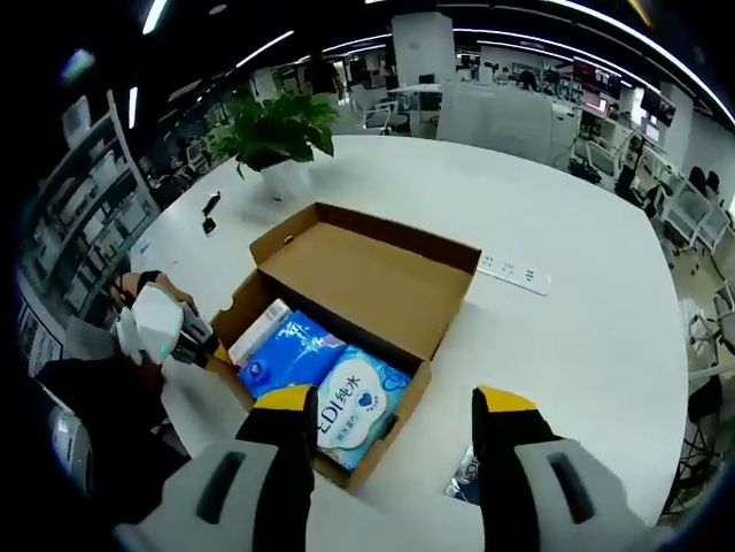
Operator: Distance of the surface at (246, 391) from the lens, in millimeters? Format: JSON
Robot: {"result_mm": 250}
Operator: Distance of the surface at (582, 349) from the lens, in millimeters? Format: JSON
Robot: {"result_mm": 277}
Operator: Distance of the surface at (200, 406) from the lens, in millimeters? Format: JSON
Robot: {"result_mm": 289}
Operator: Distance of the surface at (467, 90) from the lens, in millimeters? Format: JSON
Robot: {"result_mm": 711}
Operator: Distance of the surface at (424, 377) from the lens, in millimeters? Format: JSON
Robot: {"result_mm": 242}
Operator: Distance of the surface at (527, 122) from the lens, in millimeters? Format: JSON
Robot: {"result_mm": 656}
